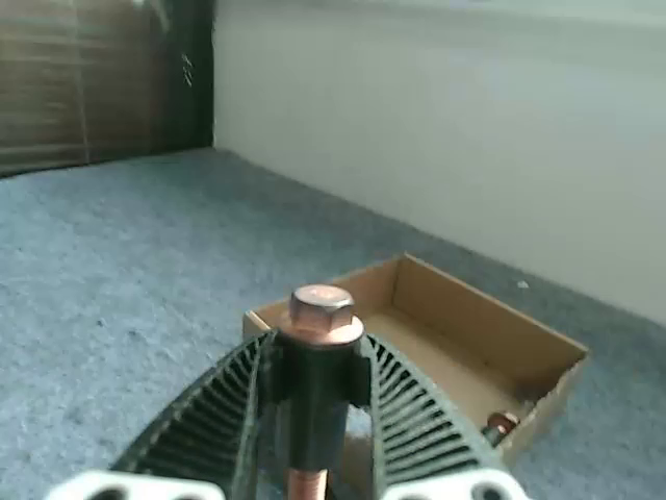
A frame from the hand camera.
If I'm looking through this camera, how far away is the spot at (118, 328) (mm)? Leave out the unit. 340
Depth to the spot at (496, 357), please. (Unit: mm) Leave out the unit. 335
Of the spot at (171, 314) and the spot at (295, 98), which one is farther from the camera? spot at (295, 98)
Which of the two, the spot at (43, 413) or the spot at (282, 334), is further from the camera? spot at (43, 413)
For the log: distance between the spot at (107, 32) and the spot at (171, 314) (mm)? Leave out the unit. 438
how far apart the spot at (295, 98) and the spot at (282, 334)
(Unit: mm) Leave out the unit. 561
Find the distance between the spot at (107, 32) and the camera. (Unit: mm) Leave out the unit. 601
